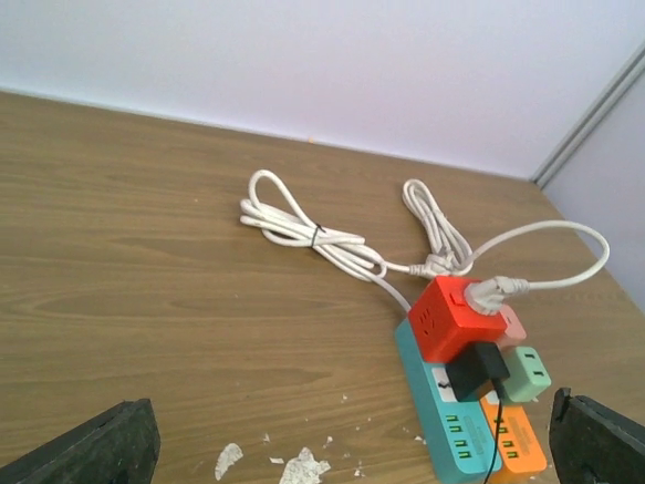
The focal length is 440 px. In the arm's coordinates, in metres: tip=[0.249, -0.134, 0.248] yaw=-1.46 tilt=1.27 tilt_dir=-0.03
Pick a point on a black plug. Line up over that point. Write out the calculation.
Black plug: pixel (477, 371)
Spot straight below the gripper: below the picture
Error right in the picture ≈ 0.190 m
Error up in the picture ≈ 0.159 m
Picture right, in the arm's axes = (cos(yaw), sin(yaw)) = (cos(-1.46), sin(-1.46)) = (0.111, -0.994)
Picture up, in the arm's axes = (-sin(yaw), cos(yaw)) = (0.994, 0.111)
Move = error right · picture right + error up · picture up = 0.190 · (0.111, -0.994) + 0.159 · (0.994, 0.111) = (0.179, -0.171) m
Goal = tip + move = (0.249, -0.134) + (0.179, -0.171) = (0.428, -0.305) m
Length of the move = √(0.179² + (-0.171)²) = 0.248 m
Lined up before moving (within 0.02 m)? 0.248 ≥ 0.02, so no
